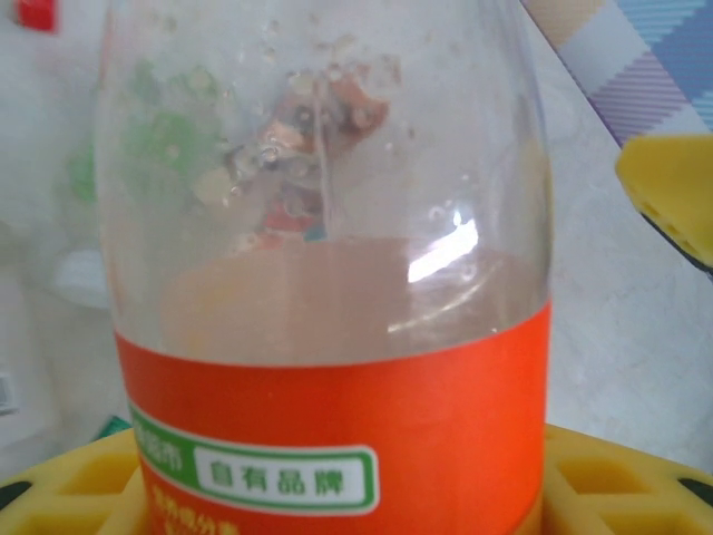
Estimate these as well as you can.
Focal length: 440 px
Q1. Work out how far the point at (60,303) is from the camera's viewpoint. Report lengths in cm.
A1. 23.1 cm

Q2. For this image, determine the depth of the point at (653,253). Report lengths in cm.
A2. 50.6 cm

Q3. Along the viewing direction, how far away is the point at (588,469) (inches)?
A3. 2.5 in

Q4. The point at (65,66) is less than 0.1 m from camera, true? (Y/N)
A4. N

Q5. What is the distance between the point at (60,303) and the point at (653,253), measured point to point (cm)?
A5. 57.9 cm

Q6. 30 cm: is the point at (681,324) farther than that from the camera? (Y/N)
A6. Y

